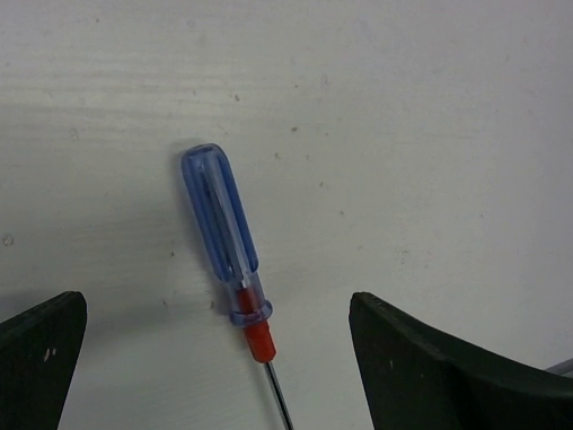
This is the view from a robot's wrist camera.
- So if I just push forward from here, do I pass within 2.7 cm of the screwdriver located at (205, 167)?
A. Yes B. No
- A. Yes
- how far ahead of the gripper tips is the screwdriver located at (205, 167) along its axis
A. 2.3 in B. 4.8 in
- A. 2.3 in
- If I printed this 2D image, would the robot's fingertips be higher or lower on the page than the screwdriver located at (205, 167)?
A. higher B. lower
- B. lower
